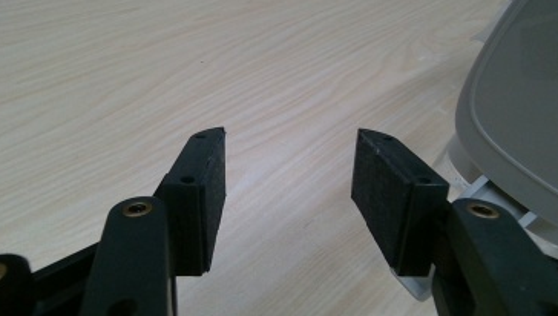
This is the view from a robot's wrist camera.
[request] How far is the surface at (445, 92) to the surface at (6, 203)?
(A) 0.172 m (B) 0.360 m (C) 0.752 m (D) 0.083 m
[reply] (B) 0.360 m
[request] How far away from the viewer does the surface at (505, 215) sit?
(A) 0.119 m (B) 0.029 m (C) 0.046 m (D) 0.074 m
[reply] (D) 0.074 m
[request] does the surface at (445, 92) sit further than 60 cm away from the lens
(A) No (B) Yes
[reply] (A) No
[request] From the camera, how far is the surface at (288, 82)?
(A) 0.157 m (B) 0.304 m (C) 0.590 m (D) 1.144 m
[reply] (B) 0.304 m
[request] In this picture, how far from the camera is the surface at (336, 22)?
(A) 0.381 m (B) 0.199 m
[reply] (A) 0.381 m
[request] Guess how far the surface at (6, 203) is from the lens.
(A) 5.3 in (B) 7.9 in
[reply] (B) 7.9 in
